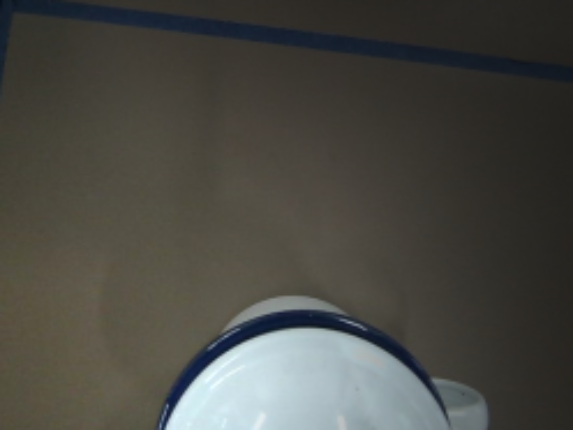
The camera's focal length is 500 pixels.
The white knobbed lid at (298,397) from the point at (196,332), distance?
Around 129 mm, point to point.
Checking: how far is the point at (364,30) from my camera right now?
Depth: 297 mm.
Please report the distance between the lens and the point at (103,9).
Its depth is about 292 mm.
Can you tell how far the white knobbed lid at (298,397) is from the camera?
Roughly 168 mm from the viewpoint.
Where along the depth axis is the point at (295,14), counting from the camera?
The camera is 296 mm from the point at (295,14).
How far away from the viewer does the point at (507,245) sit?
The depth is 293 mm.
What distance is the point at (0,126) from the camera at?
287 mm from the camera.
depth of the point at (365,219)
I'd say 291 mm.
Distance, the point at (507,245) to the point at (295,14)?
Straight line: 181 mm.
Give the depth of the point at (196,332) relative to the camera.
Approximately 285 mm.
